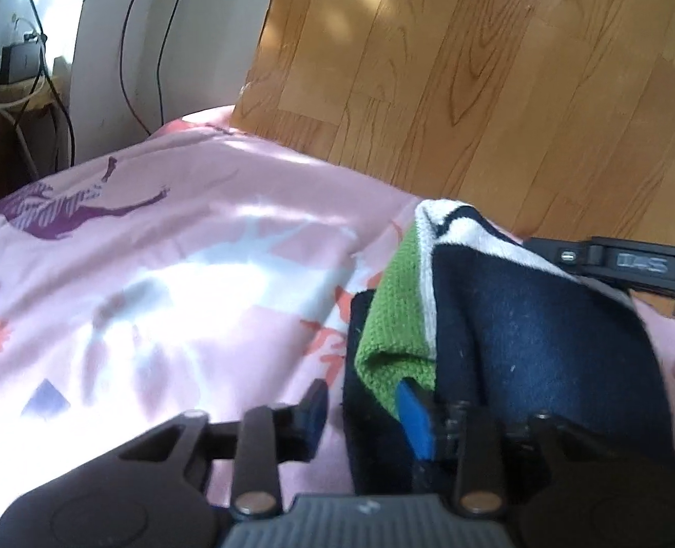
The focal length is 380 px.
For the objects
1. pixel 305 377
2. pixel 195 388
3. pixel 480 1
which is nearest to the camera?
pixel 195 388

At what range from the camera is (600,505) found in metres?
0.045

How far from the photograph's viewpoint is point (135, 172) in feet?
1.038

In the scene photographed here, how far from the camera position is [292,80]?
1.524 feet

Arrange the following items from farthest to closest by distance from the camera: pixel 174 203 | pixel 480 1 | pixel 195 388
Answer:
1. pixel 480 1
2. pixel 174 203
3. pixel 195 388

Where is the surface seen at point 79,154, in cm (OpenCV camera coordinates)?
(-38.2, -18.0, 45.1)

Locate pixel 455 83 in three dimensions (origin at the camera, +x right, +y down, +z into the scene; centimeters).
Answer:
(14.2, -24.1, 42.2)

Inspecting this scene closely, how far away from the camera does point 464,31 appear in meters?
0.383

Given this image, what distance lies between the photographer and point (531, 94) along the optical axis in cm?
39.8

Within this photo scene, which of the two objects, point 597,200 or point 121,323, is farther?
point 597,200

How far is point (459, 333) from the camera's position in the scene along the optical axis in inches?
5.43

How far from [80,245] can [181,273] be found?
81mm

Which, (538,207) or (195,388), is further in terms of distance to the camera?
(538,207)

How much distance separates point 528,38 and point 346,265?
0.372 m

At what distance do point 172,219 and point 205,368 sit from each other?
14.5 cm

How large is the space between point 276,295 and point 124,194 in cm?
17.0

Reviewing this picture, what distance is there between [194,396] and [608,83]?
539 mm

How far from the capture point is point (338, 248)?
0.972 feet

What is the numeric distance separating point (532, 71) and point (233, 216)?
39.0 centimetres

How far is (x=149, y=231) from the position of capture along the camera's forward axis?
0.250 metres

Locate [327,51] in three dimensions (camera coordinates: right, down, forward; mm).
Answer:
(-19, -290, 438)

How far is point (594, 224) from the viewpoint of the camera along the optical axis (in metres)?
0.447

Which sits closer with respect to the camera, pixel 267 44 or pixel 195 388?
pixel 195 388
